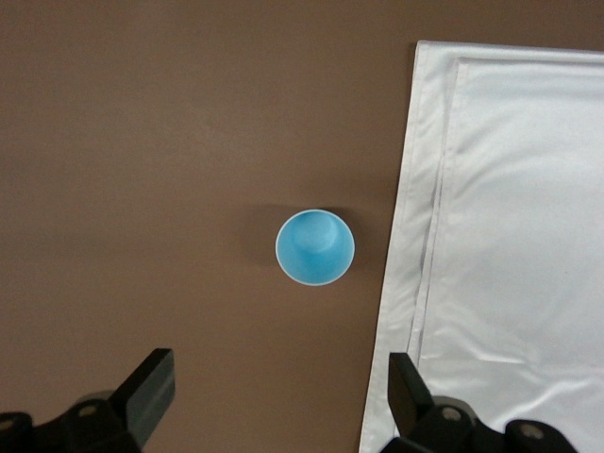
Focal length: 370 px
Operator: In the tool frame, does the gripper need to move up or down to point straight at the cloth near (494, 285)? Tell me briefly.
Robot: The gripper should go down.
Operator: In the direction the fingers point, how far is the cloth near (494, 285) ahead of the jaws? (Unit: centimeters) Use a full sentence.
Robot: The forward offset of the cloth near (494, 285) from the gripper's fingertips along the gripper's axis is 27.5 cm.
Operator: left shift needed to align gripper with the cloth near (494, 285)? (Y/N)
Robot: N
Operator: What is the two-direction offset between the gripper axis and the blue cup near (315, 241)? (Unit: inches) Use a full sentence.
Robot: It's 0.9 in right and 1.0 in up in the gripper's frame.
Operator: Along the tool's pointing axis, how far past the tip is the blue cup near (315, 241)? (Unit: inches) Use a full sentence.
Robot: Moving straight along its axis, the tool tip reaches the level of the blue cup near (315, 241) after 10.9 in.
